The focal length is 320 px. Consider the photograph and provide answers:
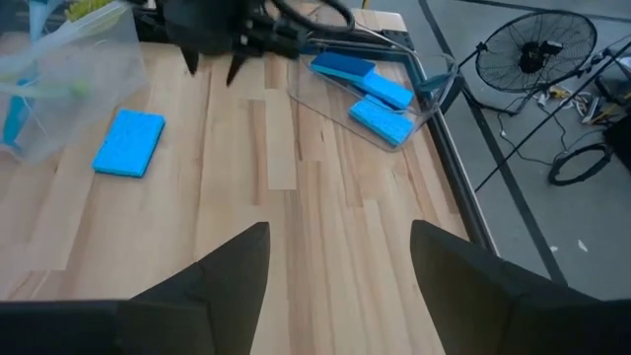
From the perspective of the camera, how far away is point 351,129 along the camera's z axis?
0.545 meters

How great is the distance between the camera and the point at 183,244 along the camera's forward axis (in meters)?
0.397

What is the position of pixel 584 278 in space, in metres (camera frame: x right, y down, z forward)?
(1.238, 0.452, 1.442)

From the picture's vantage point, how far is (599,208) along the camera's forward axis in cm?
169.0

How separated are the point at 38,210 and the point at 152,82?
25.2cm

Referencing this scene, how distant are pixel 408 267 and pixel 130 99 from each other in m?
0.490

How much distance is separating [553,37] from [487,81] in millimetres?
366

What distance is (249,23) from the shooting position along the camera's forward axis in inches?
12.34

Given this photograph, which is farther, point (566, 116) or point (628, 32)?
point (628, 32)

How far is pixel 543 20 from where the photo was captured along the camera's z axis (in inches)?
63.44

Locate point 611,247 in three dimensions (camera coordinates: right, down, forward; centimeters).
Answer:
(148.1, 33.4, 156.7)

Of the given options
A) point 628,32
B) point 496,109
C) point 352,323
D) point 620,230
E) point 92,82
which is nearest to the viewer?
point 352,323

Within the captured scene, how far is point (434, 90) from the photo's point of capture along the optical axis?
1.929ft

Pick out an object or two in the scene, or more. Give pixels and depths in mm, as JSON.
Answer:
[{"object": "flat blue sponge", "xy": [129, 143], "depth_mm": 442}]

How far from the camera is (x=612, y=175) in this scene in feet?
6.040

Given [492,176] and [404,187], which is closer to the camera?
[404,187]

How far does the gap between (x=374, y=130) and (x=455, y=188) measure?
0.531 feet

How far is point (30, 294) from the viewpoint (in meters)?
0.341
